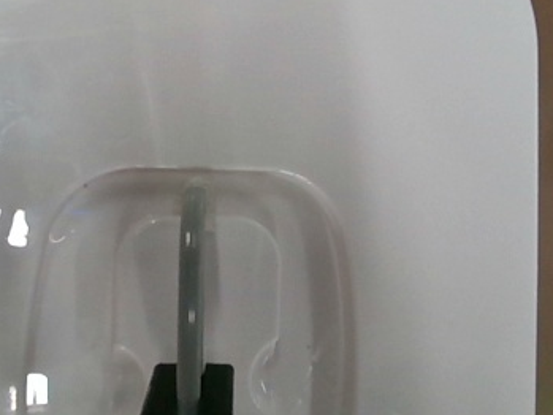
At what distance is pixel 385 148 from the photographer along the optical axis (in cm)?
19.6

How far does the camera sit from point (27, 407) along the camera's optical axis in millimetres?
177

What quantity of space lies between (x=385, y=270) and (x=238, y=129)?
6.5cm

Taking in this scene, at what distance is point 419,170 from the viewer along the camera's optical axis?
196mm

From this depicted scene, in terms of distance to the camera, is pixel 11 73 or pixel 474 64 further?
pixel 474 64

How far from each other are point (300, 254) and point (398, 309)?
3.6 centimetres

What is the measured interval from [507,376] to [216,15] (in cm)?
14.3

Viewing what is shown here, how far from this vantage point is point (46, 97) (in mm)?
171

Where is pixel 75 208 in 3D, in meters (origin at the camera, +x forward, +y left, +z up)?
(0.181, 0.061, 0.000)

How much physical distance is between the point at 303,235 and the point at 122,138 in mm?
65

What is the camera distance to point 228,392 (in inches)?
5.82

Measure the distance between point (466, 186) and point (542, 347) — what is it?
489 mm

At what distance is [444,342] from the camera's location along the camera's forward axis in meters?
0.201

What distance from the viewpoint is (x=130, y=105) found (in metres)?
0.181

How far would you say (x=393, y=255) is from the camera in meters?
0.200

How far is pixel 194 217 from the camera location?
0.557ft

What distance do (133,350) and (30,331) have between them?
3.1 centimetres

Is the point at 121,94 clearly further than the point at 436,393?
No

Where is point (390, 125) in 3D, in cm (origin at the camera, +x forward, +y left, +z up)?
(19.5, -3.5, 2.6)

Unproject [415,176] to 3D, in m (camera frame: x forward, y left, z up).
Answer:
(0.197, -0.043, 0.010)
